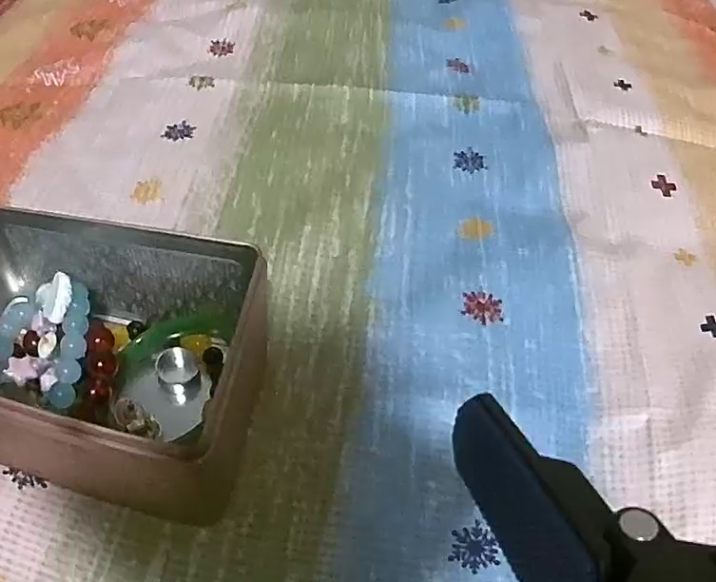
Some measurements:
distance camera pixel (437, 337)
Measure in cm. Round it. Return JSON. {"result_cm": 28}
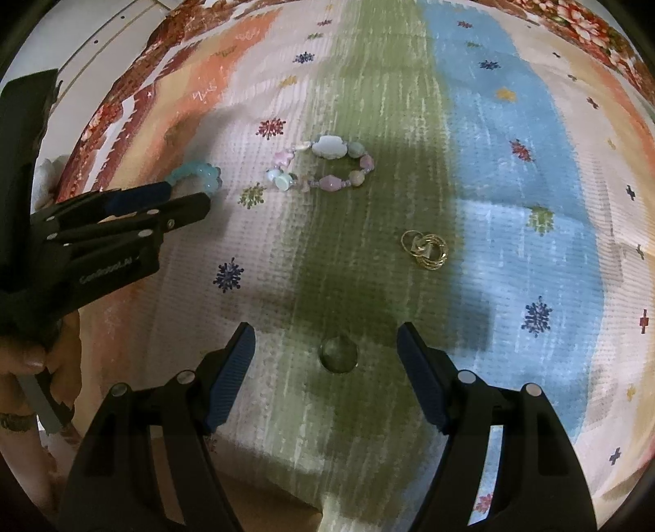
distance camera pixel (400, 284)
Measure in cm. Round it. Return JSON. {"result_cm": 13}
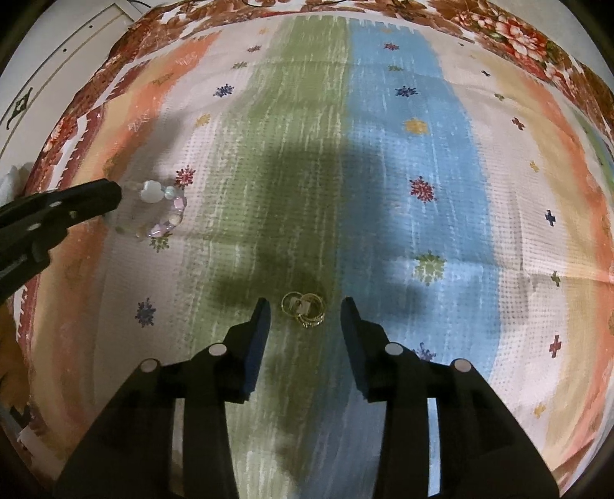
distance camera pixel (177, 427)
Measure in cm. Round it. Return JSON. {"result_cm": 11}
